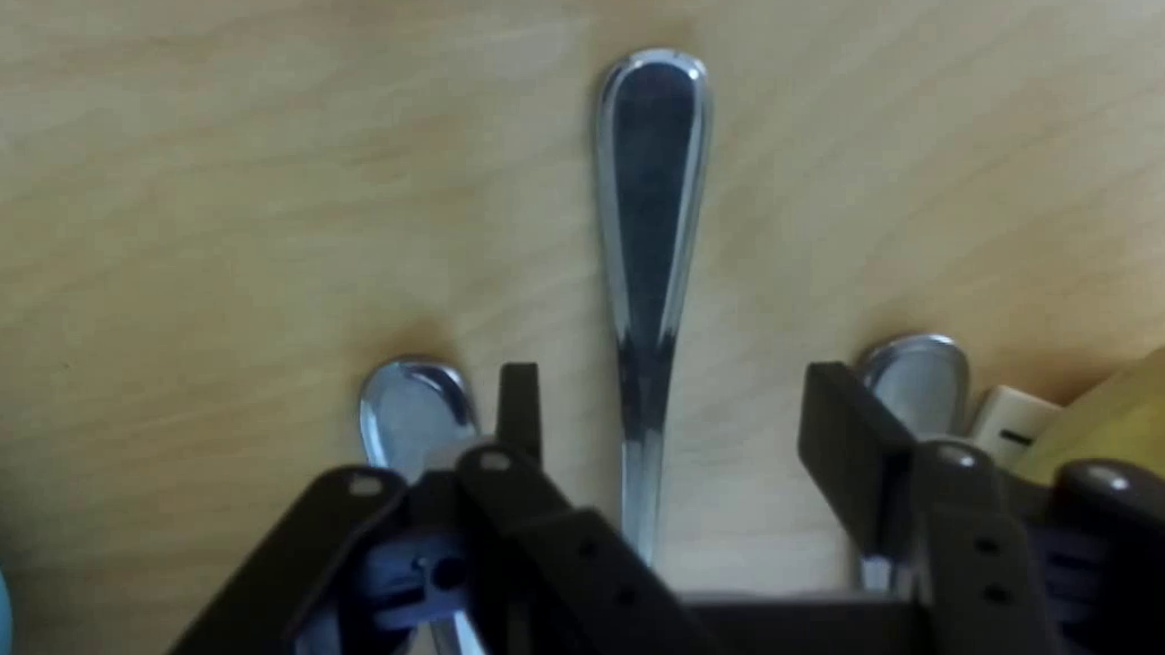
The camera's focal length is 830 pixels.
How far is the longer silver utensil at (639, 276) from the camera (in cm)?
17.6
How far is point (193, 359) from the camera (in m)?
0.180
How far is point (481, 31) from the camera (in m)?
0.164
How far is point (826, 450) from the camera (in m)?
0.156
